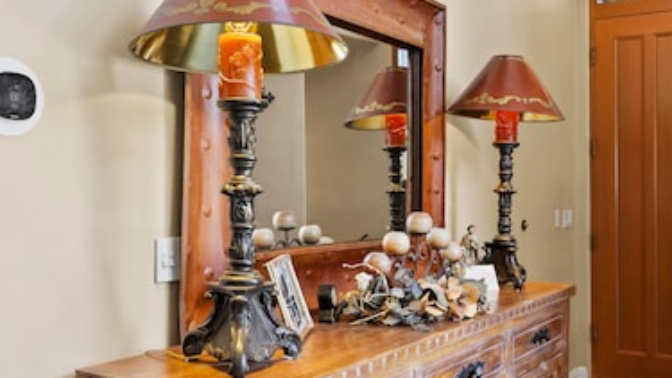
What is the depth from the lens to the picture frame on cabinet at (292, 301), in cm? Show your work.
Edges: (275, 256), (304, 339)
Real span across the line of sight ≈ 24.6 cm
Apparent span = √((304 - 275)² + (339 - 256)²) = 88 px
Focal length ≈ 720 px
Distance = focal length · real span / apparent span = 720 · 24.6 / 88 = 201.3 cm
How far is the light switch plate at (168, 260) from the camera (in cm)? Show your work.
Edges: (167, 236), (167, 283)
Real span across the line of sight ≈ 12.2 cm
Apparent span = 283 - 236 = 47 px
Distance = focal length · real span / apparent span = 720 · 12.2 / 47 = 186.9 cm
